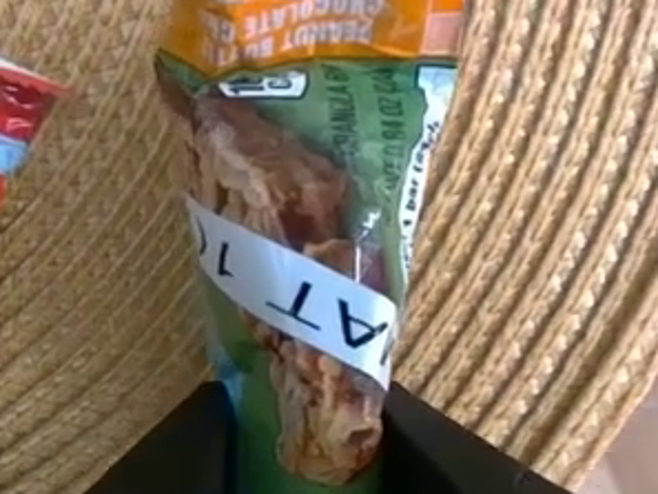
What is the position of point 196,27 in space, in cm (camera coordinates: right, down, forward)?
(-1.6, -2.7, 8.7)

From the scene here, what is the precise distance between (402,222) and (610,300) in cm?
4.7

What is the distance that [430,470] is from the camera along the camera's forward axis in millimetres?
76

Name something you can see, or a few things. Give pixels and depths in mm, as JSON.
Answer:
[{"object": "orange-and-green bar", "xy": [302, 262], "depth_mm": 83}]

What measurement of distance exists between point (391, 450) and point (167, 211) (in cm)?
4.8

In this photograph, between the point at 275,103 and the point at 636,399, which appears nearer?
the point at 275,103

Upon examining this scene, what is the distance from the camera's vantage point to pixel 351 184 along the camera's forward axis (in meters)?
0.084

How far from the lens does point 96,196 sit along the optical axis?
0.105 m

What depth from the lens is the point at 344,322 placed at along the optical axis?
3.30 inches

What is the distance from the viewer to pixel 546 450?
0.115 metres

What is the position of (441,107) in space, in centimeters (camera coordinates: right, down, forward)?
(1.3, -1.7, 9.0)

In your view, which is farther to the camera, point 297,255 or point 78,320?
point 78,320

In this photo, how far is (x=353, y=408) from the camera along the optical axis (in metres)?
0.084

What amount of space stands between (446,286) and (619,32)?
0.150 ft

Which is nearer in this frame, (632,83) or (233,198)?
(233,198)

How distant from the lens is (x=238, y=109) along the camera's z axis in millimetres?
85

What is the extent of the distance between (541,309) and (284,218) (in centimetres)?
5.0

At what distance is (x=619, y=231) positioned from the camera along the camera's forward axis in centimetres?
11.6
